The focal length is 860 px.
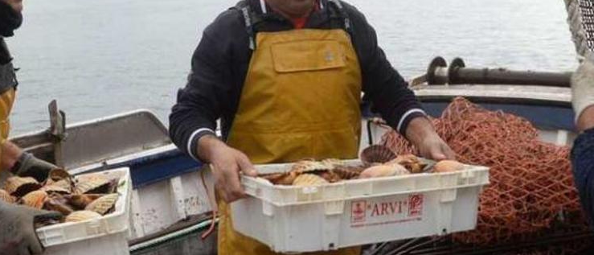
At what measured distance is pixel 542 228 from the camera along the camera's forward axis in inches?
227

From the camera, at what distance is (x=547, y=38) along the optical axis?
134 feet

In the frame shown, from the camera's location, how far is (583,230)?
5.83 metres

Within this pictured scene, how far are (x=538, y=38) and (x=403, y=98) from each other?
38.4m

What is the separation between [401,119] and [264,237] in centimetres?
98

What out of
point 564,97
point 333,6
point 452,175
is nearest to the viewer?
point 452,175

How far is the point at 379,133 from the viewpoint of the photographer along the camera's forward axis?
7.56 meters

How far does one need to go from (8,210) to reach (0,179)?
1.89 meters

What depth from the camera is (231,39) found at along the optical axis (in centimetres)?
333

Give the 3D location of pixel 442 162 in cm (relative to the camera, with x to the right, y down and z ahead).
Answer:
(52, 13, 315)

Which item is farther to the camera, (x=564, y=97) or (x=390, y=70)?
(x=564, y=97)

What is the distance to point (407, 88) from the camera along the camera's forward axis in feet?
12.2

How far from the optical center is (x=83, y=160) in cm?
733

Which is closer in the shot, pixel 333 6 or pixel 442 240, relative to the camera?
pixel 333 6

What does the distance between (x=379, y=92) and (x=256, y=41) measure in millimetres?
633

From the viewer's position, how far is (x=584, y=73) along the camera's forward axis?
258 cm

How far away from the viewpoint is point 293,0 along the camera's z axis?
3.33 metres

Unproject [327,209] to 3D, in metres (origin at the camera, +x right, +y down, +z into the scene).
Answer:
(0.10, 0.27, 2.79)

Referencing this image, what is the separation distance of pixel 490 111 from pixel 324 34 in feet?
12.7

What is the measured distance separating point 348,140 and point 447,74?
5.04 meters

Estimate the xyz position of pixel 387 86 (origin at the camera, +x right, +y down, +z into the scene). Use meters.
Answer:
(0.38, -0.17, 3.66)

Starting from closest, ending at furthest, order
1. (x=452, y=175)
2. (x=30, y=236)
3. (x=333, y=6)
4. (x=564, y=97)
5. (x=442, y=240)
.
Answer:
(x=30, y=236), (x=452, y=175), (x=333, y=6), (x=442, y=240), (x=564, y=97)
